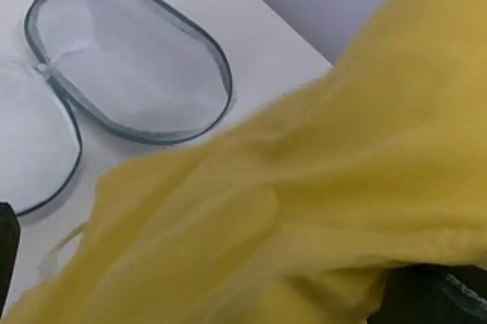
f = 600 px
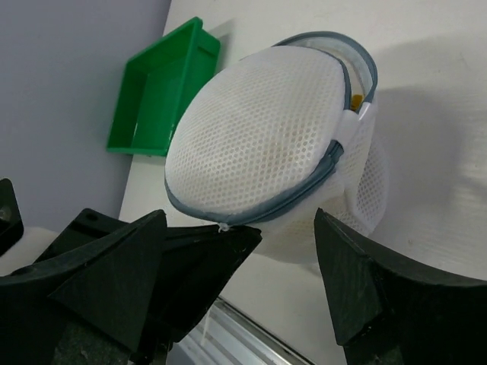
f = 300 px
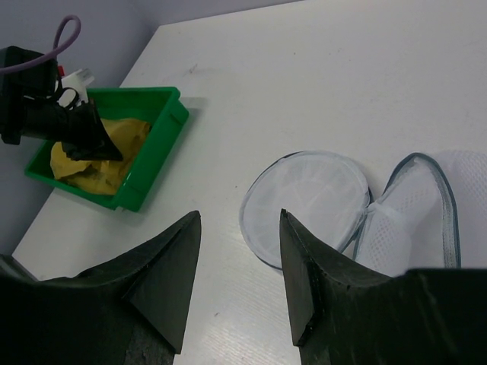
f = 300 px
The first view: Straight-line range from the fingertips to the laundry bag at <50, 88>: 43.0 cm.
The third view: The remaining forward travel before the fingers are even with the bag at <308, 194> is 15.8 cm.
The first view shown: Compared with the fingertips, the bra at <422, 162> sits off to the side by 4.7 cm to the right.
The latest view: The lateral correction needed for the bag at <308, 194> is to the right.
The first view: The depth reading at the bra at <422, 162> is 11.4 cm.
